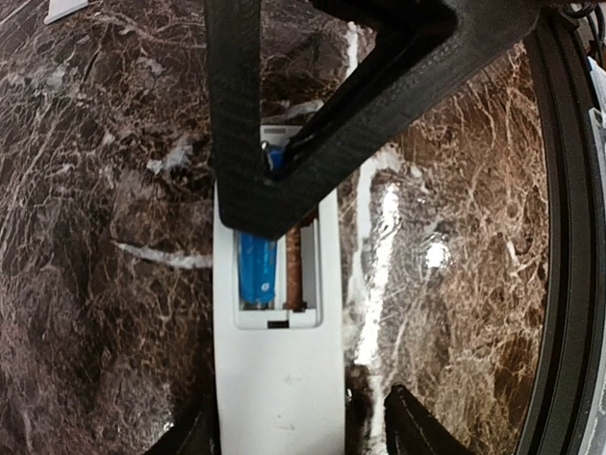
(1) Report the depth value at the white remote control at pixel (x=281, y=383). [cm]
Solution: 8.1 cm.
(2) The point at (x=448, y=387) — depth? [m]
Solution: 0.108 m.
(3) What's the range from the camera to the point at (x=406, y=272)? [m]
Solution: 0.115 m.
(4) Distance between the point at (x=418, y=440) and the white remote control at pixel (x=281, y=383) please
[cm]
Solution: 3.9 cm.
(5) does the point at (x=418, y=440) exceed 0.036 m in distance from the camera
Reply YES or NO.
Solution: YES.
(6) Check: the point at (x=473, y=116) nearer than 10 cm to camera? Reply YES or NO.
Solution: NO.
